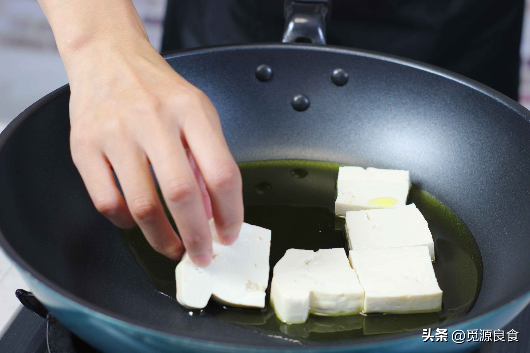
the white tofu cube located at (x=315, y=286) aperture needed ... 5.2 centimetres
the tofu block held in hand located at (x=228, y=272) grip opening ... 5.7 centimetres
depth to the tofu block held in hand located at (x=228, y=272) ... 45.4 centimetres
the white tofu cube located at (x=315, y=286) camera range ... 45.0 centimetres
